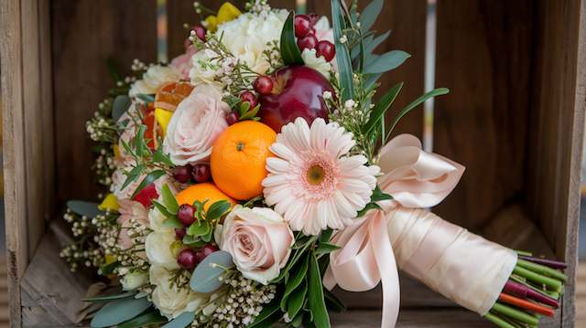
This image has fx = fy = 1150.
Query: Can u tell how long the cream rose at <196, 125> is
Use a full sentence.
Result: The longest visible dimension of the cream rose at <196, 125> is 3 inches.
Query: Depth reading at the cream rose at <196, 125>? Use a full sentence.
Result: From where the picture was taken, the cream rose at <196, 125> is about 37 inches away.
Query: Determine the physical width of the pink gerbera daisy at <317, 176>. Use a full sentence.
Result: A grasp on the pink gerbera daisy at <317, 176> requires a jaw opening of about 4 inches.
